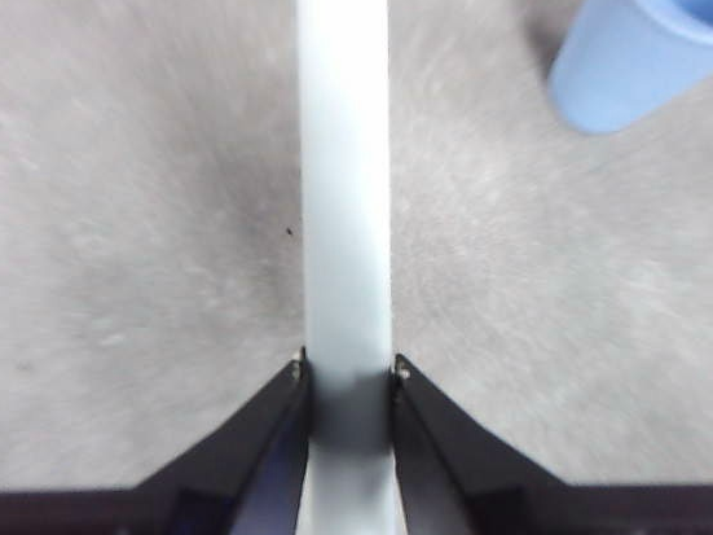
By my estimate, the handle at pixel column 343, row 178 is 0.116 m from the camera.
The estimated depth of point column 452, row 210 from the camera is 0.329 m.
Between point column 404, row 338 and point column 484, row 47, the one that lies farther from the camera is point column 484, row 47.
The camera sees point column 439, row 184 at a depth of 0.332 m.
distance from the handle at pixel column 343, row 178 to point column 439, row 184 is roughly 0.223 m
The distance of point column 404, row 338 from point column 197, row 222 is about 0.129 m.
The depth at point column 13, row 191 is 0.317 m.
